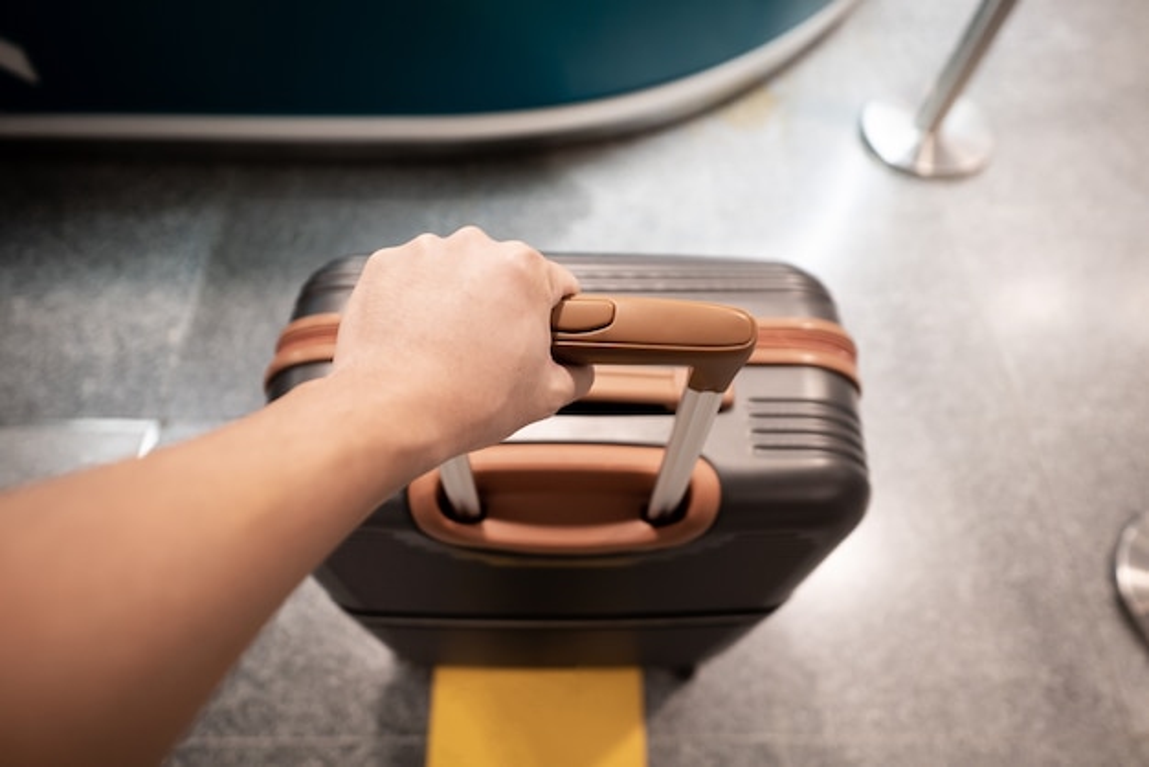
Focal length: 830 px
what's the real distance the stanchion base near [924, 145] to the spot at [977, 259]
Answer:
0.35 m
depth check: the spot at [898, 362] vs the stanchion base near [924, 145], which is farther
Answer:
The stanchion base near [924, 145]
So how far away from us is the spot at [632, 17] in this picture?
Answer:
1.76 m
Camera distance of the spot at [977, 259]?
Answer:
1.81 m
